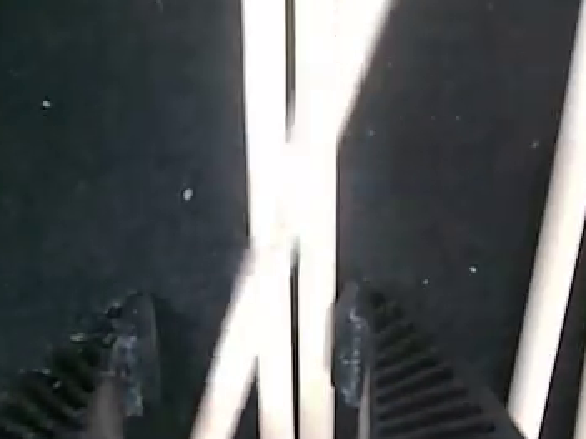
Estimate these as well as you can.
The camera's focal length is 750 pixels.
How far from the surface at (170, 167) is the surface at (198, 340)?
roughly 3.0 centimetres

Camera-to-surface at (170, 167) range?
roughly 11.3 centimetres

How far off is the surface at (69, 321) from whoever took this picture?
roughly 12.0 centimetres

